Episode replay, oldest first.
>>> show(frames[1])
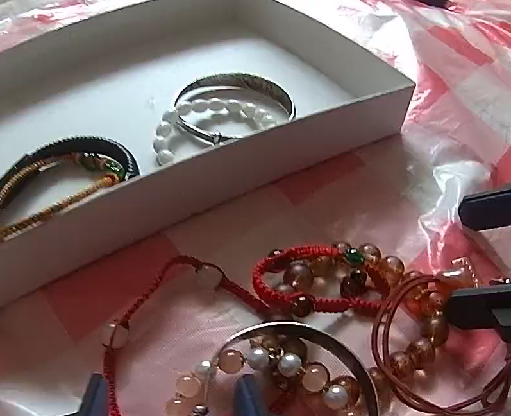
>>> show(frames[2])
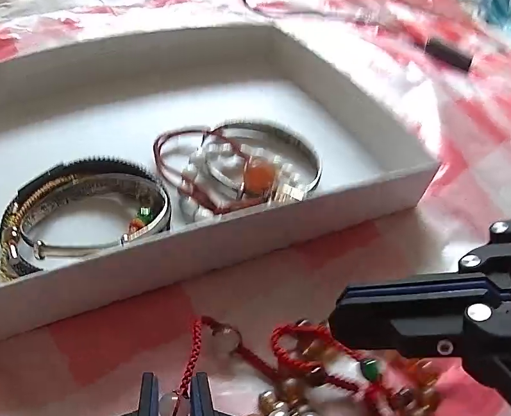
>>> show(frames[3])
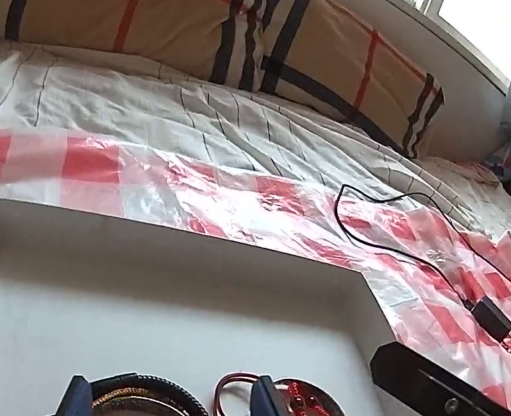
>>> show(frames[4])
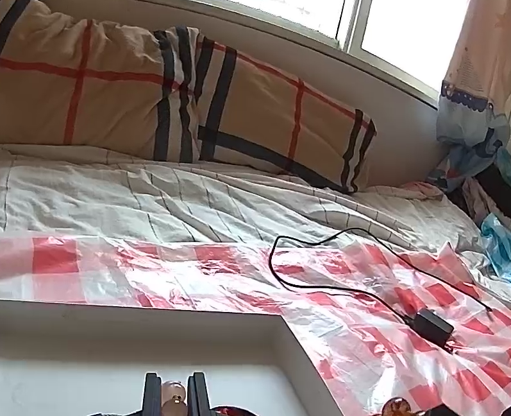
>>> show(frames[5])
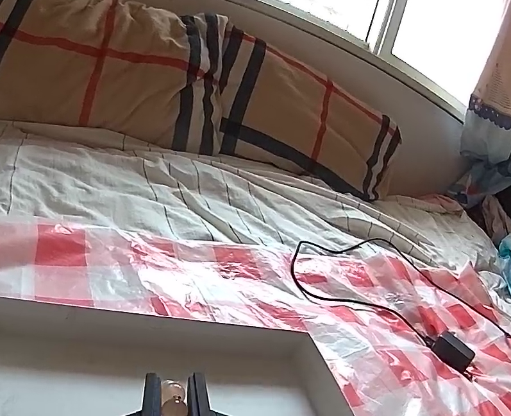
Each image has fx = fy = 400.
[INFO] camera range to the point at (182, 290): 16 inches
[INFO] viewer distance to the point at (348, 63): 45 inches
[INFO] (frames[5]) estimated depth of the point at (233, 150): 37 inches
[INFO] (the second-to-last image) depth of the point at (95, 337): 12 inches
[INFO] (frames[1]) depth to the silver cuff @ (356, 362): 5 inches
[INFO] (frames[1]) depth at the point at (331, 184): 8 inches
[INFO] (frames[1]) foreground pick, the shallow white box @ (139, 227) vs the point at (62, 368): The point at (62, 368)
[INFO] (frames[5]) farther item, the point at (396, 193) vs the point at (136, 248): The point at (396, 193)
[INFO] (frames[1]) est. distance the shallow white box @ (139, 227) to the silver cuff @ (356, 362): 4 inches
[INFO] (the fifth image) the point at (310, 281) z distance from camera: 22 inches
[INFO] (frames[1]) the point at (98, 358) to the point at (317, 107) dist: 7 inches
